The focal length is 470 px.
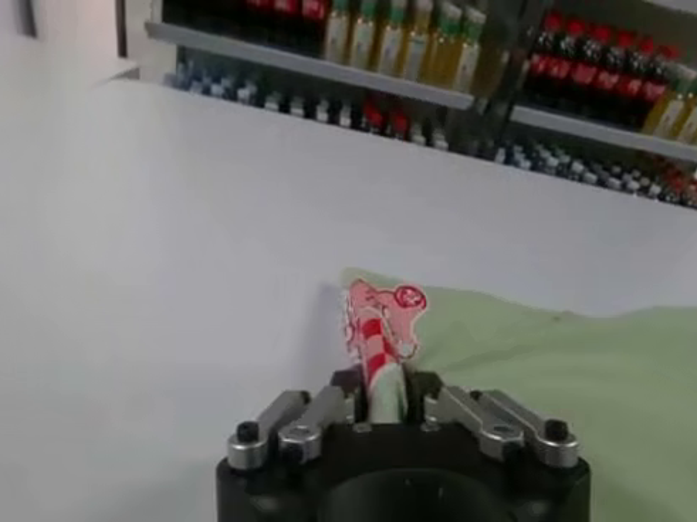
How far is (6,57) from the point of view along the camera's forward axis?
48.2 cm

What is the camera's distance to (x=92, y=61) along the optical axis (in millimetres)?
527

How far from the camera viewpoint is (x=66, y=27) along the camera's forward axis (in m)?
1.764

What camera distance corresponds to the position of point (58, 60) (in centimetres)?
50.6

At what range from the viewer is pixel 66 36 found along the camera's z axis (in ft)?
5.834
